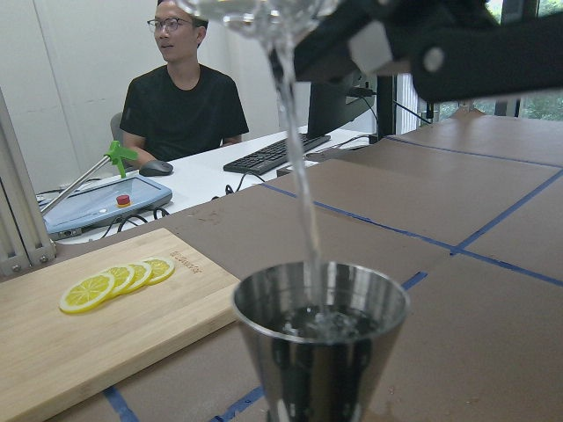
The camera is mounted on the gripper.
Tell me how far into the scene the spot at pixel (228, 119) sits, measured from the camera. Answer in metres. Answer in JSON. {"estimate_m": 1.716}
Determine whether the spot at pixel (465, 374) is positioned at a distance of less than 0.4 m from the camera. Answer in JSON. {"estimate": true}
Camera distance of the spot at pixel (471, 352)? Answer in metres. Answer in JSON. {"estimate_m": 0.346}
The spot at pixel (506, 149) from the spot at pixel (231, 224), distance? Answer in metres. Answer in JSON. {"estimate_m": 0.632}
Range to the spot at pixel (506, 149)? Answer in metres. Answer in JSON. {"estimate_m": 0.877}
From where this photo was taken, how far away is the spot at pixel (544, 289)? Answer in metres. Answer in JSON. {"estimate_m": 0.415}
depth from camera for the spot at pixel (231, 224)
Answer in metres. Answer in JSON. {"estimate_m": 0.626}
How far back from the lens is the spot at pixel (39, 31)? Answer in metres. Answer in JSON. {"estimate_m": 2.076}
